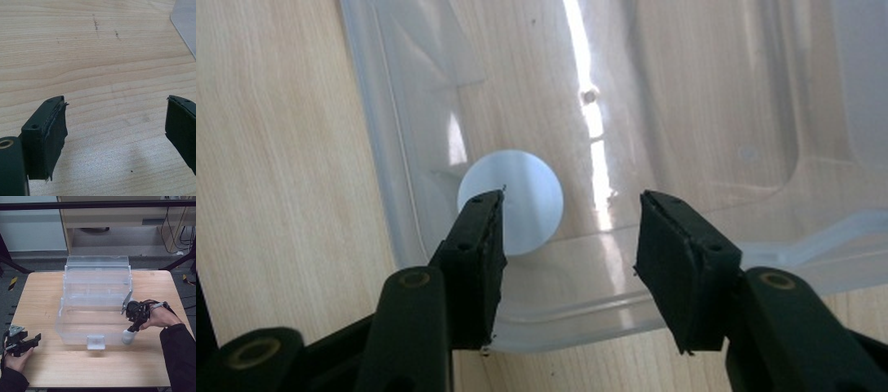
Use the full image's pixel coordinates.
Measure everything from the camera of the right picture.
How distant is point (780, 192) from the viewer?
0.638 feet

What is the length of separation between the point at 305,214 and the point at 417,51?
0.345 feet

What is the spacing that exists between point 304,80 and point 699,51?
209mm

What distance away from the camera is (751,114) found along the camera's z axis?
191 millimetres

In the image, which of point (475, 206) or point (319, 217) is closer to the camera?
point (475, 206)

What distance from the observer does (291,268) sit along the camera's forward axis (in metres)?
0.19

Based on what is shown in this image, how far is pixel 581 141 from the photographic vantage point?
0.621 ft

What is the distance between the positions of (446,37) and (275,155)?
0.363 feet

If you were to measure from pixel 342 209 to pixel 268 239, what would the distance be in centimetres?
4.3

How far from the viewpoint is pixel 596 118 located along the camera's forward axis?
18.9 centimetres

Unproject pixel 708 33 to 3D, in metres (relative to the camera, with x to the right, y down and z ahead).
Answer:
(0.088, -0.086, 0.187)

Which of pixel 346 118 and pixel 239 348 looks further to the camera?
pixel 346 118

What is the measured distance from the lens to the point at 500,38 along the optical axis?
7.25 inches

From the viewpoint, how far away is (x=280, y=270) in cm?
19.1

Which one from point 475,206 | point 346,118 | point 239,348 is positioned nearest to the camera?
point 239,348

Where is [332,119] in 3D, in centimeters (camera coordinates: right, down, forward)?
(-11.0, -4.0, 18.6)

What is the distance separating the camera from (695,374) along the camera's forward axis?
0.654ft
